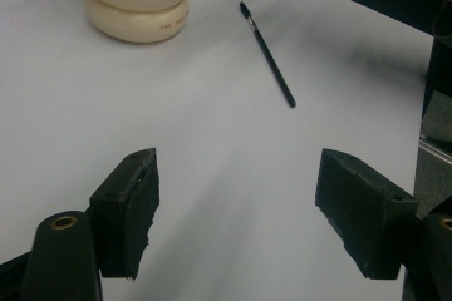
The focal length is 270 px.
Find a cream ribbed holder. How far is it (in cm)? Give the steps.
Location: (137, 21)
Edges: (89, 21), (185, 21)
Size in pixels = 185 − 89 = 96 px
Real size ≈ 9.0 cm
Depth = focal length × real size / size in pixels = 270 × 9.0 / 96 = 25.3 cm
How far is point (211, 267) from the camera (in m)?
0.17
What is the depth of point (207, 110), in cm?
23.7
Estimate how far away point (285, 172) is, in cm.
21.8
